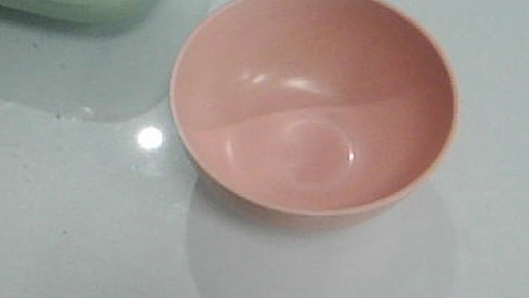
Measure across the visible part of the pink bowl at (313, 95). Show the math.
Real size ≈ 13.0 cm
Edges: (171, 99), (454, 99)
Size in the image = 454 - 171 = 283 px
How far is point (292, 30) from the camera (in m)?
0.375
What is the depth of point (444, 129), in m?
0.332
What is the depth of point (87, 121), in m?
0.406
